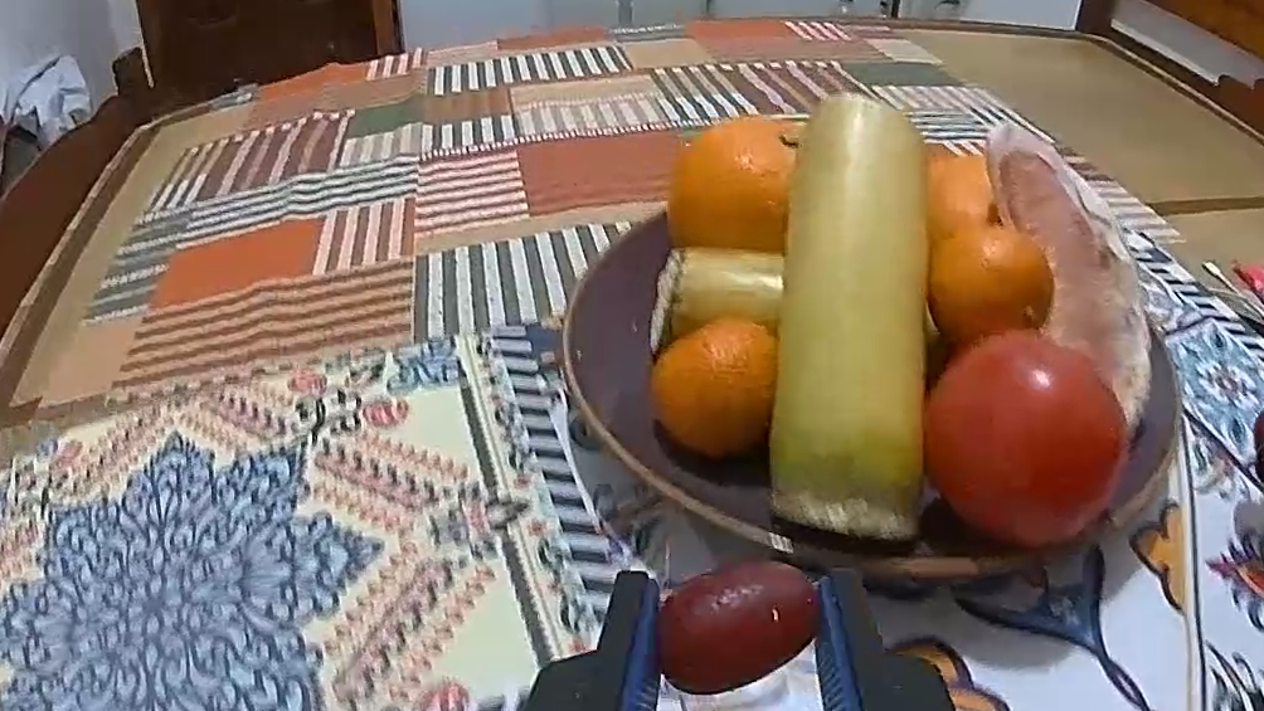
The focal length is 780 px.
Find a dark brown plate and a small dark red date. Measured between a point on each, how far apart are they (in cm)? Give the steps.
Dark brown plate: pixel (617, 293), depth ~ 25.3 cm
Small dark red date: pixel (739, 627), depth ~ 11.0 cm
Difference in the image plane ~ 8.0 cm
Depth difference = 25.3 - 11.0 = 14.3 cm
Straight-line distance = sqrt(difference in the image plane**2 + depth difference**2) = sqrt(8.0**2 + 14.3**2) = 16.4 cm
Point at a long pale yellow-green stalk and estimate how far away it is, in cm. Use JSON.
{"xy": [856, 331], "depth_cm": 17.4}
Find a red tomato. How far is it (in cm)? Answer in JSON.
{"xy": [1026, 438], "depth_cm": 15.4}
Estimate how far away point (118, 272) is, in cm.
61.2
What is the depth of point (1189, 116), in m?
1.148
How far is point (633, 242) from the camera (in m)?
0.271
